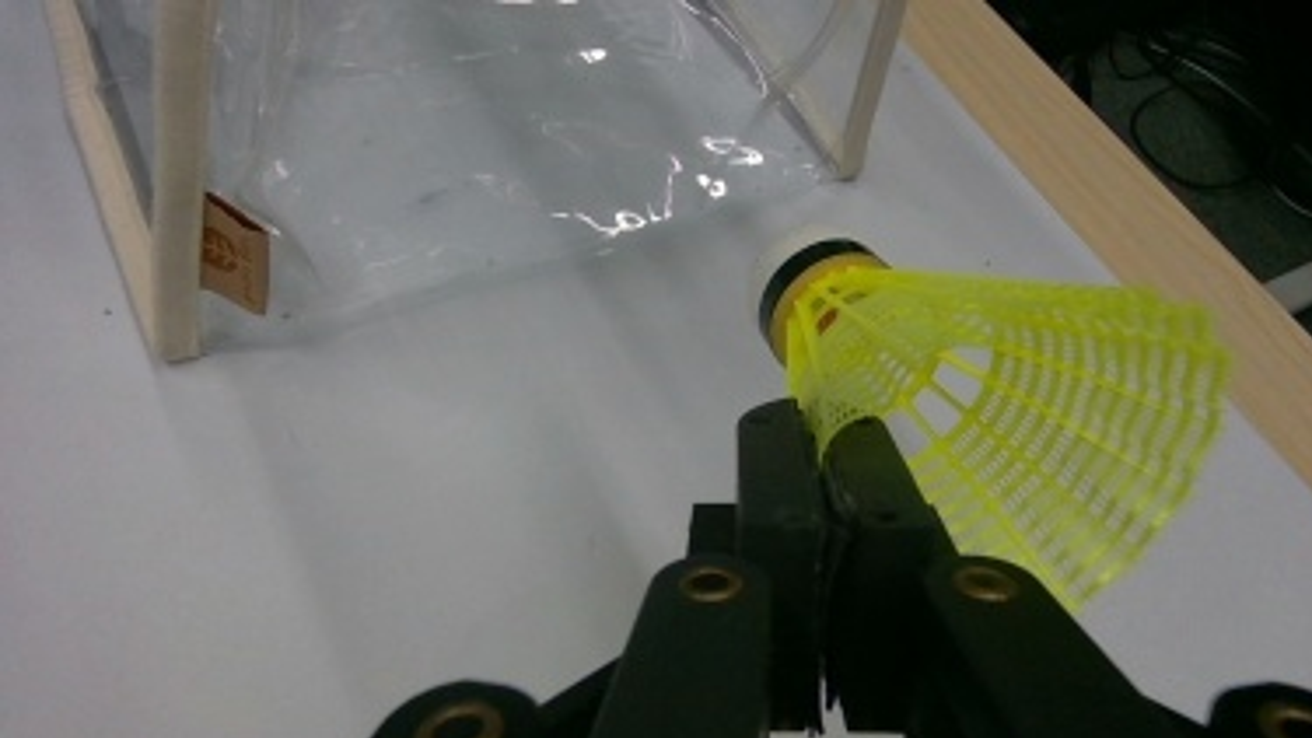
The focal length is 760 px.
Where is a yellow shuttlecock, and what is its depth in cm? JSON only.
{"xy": [1037, 382], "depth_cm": 12.7}
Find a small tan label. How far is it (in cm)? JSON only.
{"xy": [232, 236], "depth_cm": 19.3}
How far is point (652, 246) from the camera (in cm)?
27.2
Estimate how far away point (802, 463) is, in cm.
9.2
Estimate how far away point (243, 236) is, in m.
0.192
